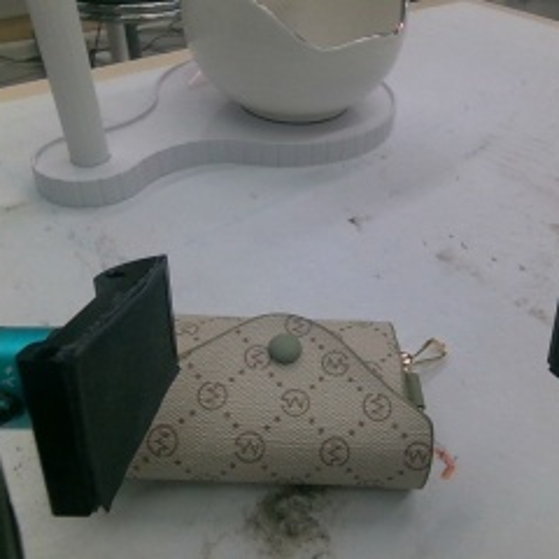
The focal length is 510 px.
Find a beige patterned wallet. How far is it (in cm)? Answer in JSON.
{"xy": [292, 406], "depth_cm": 15.0}
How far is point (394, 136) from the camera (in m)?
0.354
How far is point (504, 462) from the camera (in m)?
0.173
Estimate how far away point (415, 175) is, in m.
0.315
